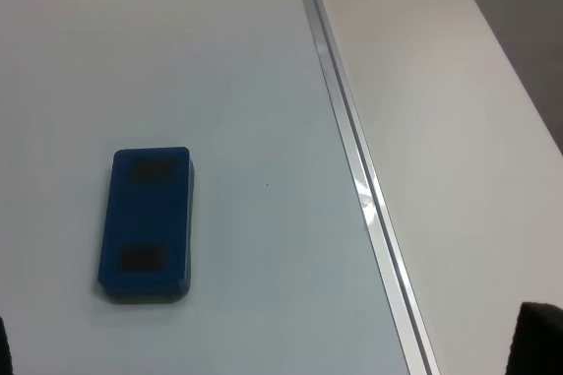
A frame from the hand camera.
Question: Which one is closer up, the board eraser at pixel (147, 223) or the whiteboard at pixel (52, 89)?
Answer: The board eraser

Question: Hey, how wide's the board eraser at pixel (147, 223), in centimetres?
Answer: 5.7 centimetres

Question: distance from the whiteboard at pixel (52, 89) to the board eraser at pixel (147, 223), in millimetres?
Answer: 186 millimetres

